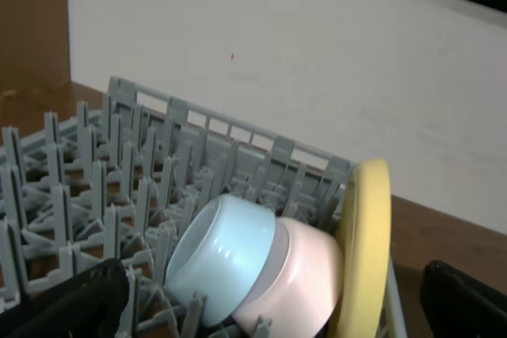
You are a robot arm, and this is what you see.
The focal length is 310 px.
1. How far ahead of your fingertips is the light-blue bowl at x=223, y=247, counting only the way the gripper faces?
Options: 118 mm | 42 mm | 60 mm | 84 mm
118 mm
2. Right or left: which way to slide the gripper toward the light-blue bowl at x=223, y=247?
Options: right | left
left
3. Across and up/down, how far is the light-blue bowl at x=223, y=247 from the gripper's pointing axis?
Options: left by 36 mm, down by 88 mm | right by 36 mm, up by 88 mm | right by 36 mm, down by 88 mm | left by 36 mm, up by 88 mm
left by 36 mm, down by 88 mm
